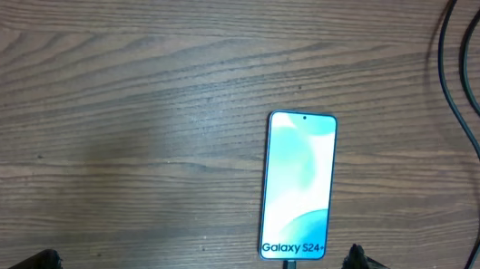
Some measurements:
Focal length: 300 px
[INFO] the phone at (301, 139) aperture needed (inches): 2.9
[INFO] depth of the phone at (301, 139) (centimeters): 30.8
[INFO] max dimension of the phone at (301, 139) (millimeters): 156
